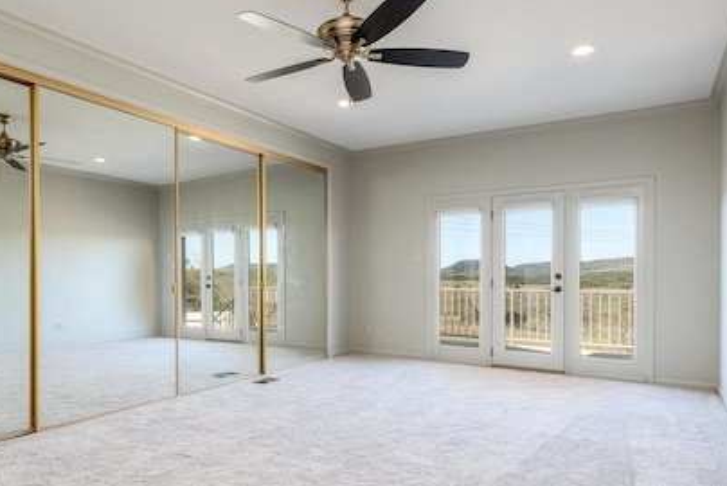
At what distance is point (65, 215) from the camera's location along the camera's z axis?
4.01 metres

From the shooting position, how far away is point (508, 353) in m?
6.34

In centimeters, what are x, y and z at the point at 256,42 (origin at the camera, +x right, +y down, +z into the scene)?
(-78, -142, 379)

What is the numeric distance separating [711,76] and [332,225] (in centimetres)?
411

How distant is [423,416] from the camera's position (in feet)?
13.4

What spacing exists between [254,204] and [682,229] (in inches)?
171

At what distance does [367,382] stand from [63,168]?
3.43 meters

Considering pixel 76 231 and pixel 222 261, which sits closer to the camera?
pixel 76 231

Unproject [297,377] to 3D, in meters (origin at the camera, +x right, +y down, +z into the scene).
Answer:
(-0.73, 1.46, 5.55)

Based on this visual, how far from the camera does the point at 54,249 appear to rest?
3.82 m

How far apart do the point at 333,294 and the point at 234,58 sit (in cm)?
366

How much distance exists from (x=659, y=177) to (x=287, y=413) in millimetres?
4395

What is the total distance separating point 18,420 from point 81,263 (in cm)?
136

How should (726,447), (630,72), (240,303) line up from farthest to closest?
1. (240,303)
2. (630,72)
3. (726,447)

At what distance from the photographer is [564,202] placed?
613 centimetres

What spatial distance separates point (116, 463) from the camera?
9.44 ft

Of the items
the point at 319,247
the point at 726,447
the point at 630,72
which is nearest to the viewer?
the point at 726,447

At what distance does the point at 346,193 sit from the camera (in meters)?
7.38

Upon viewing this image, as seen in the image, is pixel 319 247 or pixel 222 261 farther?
pixel 319 247

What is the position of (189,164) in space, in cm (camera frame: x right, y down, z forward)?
(-169, -75, 497)

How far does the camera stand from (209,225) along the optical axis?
529cm

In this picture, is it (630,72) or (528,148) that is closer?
(630,72)

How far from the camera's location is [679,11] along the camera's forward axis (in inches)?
146
